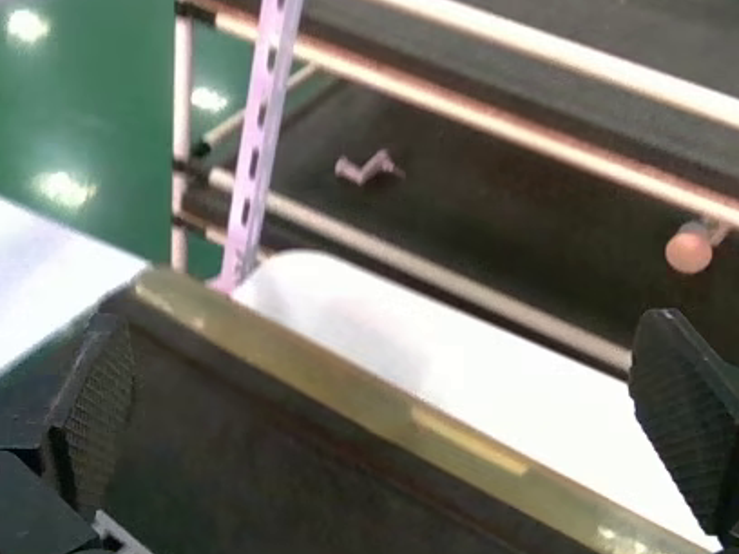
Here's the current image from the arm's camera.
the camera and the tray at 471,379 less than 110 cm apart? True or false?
True.
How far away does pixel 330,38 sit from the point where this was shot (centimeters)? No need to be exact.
109
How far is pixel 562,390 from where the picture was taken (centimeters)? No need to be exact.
64
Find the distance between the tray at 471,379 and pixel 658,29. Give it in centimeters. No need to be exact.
93
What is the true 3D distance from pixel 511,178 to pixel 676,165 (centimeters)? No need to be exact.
68
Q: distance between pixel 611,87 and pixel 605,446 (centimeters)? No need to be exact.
58
